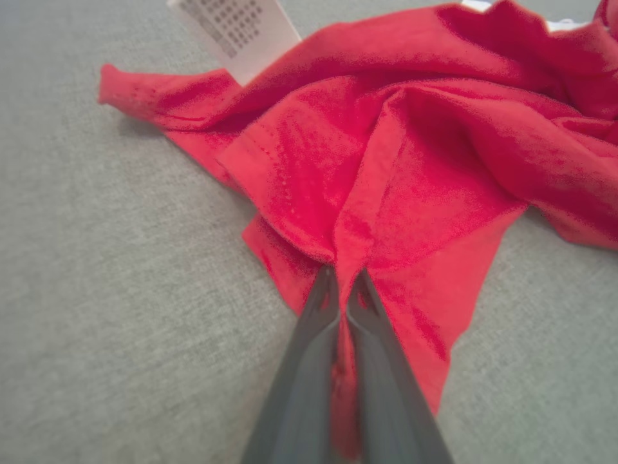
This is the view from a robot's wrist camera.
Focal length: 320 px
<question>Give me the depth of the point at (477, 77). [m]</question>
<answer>Around 0.123 m</answer>
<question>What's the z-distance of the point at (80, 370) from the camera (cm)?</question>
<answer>Around 8.5 cm</answer>
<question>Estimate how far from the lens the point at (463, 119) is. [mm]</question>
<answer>Around 110 mm</answer>
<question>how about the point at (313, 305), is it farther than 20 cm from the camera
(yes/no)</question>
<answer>No</answer>
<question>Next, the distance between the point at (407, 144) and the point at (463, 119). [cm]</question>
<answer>Around 2.2 cm</answer>
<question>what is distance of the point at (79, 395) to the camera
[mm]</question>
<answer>Around 82 mm</answer>
